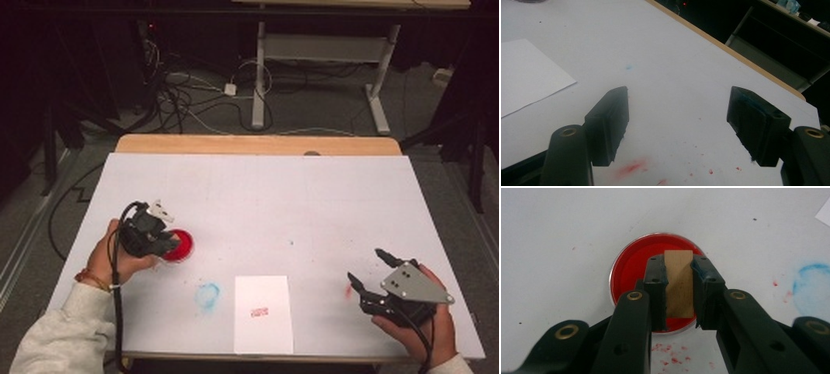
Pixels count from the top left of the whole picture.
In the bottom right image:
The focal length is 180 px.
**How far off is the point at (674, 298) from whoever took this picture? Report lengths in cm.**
10.3 cm

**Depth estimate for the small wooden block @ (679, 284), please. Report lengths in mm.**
103 mm

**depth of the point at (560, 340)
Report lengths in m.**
0.057 m

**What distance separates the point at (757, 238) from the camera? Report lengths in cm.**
15.1 cm

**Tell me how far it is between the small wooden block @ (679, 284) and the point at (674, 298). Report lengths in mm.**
9 mm

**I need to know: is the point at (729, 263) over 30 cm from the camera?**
no

